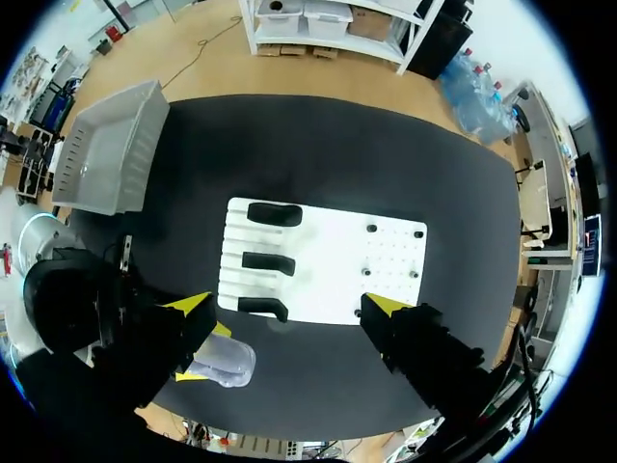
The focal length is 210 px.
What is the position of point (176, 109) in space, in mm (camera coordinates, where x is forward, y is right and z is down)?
(292, -225, -219)

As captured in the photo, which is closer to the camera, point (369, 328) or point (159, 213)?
point (369, 328)

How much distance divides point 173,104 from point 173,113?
0.083 feet

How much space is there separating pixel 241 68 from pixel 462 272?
1661 millimetres

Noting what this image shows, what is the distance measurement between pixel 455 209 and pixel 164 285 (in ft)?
1.653

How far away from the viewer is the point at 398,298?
260mm

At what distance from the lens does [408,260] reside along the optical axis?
10.41 inches

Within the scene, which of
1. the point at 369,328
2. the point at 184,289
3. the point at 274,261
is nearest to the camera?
the point at 369,328

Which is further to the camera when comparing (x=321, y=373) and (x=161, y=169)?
(x=161, y=169)

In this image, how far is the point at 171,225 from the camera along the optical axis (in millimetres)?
274

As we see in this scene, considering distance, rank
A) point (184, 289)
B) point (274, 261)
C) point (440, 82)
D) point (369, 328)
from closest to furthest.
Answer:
1. point (369, 328)
2. point (274, 261)
3. point (184, 289)
4. point (440, 82)

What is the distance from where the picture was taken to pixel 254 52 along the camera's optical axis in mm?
1110

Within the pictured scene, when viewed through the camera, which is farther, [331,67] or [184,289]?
[331,67]

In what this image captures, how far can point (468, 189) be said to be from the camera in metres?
0.279

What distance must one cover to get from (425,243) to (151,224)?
43.5cm

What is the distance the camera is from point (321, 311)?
0.260 m

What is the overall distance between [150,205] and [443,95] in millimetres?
2018

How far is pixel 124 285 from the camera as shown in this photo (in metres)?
0.104

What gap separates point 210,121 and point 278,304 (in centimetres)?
30.2

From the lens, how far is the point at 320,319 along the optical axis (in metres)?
0.259

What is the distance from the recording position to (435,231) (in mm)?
273

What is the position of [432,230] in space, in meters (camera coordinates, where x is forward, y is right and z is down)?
(0.273, 0.218, 0.008)

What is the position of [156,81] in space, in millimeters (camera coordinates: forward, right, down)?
(219, -237, -244)
